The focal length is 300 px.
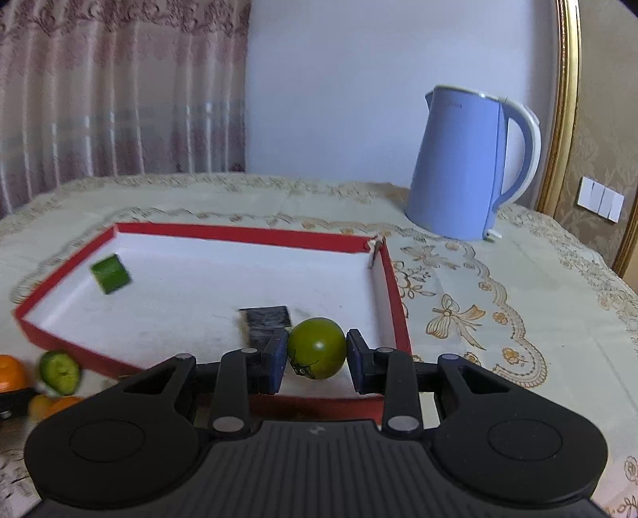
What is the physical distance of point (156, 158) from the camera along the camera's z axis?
934 millimetres

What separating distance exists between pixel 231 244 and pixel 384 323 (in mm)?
178

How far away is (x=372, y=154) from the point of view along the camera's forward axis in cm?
105.1

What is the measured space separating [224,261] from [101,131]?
895 millimetres

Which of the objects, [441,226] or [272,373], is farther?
[441,226]

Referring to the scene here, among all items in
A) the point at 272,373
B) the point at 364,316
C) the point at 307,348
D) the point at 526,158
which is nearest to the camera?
the point at 272,373

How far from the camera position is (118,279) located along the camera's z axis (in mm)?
239

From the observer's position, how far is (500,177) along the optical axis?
1.228 ft

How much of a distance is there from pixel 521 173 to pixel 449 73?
2.207ft

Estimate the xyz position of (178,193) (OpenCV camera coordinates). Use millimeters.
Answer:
(-260, -135, 499)

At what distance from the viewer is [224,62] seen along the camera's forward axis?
1.03 meters

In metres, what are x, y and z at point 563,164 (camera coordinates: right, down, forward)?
(0.702, -0.290, 0.598)

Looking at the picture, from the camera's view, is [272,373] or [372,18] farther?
[372,18]

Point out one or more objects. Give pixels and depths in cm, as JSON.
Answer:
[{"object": "green tomato", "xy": [317, 348], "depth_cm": 13.2}, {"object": "dark chunk", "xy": [266, 319], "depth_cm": 19.1}]

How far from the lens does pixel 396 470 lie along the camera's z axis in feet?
0.14

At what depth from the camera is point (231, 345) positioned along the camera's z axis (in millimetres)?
210

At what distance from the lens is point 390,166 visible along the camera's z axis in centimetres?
104.1

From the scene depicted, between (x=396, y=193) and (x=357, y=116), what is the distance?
23.34 inches
